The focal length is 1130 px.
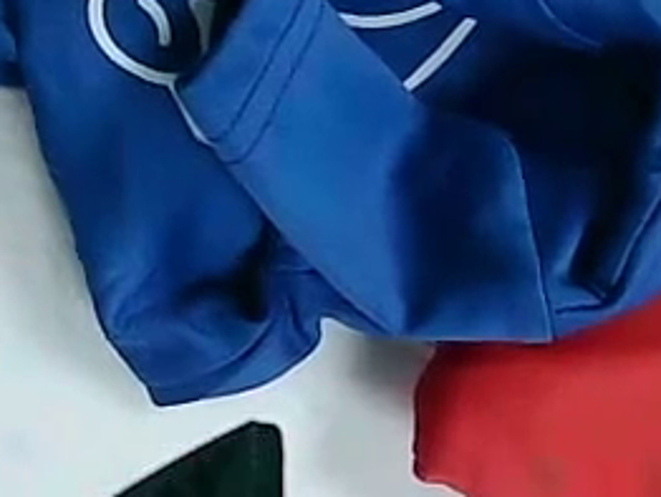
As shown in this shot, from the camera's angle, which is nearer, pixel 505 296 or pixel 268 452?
pixel 268 452

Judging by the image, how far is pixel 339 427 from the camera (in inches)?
11.44

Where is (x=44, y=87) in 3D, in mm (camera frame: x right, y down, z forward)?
(-62, -35, 249)

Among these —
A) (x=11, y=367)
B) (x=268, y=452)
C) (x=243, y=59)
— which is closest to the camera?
(x=268, y=452)

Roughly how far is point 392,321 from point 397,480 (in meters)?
0.062

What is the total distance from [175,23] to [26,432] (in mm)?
107

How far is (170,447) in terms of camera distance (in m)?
0.285

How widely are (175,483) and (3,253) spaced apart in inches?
6.71

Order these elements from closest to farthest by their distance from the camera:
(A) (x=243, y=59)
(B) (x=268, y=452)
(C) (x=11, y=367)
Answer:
(B) (x=268, y=452) → (A) (x=243, y=59) → (C) (x=11, y=367)

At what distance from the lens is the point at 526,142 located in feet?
0.856

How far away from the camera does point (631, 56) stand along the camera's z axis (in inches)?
10.01

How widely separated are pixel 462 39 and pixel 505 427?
9.0cm

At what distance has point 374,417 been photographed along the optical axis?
29.2cm

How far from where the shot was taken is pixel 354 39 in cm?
25.0

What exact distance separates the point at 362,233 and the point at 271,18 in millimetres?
50

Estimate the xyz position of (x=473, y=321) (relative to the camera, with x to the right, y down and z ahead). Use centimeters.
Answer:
(3.1, 1.6, 24.4)

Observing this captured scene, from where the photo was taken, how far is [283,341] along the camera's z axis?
0.885 ft

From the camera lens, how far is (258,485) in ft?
0.421

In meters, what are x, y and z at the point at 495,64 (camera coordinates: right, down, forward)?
(0.039, -0.043, 0.267)

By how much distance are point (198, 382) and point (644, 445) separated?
0.106m

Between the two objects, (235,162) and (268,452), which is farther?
(235,162)

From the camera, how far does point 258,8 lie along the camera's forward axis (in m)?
0.233
